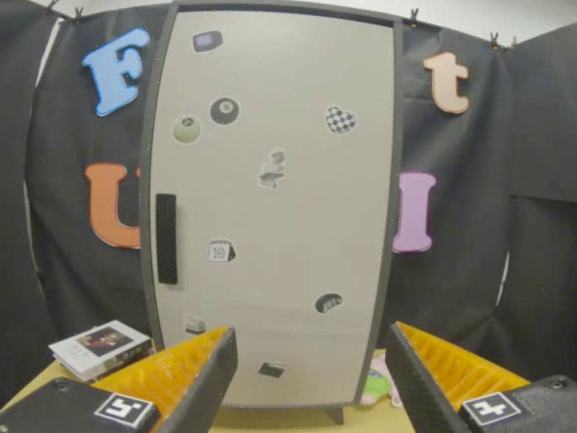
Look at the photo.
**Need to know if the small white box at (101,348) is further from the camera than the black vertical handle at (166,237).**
yes

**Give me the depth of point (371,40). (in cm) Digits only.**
41.3

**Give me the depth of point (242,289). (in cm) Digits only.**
46.7

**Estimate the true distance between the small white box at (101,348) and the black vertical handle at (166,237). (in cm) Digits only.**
49.2

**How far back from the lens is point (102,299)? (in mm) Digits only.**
912

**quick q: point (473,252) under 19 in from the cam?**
no

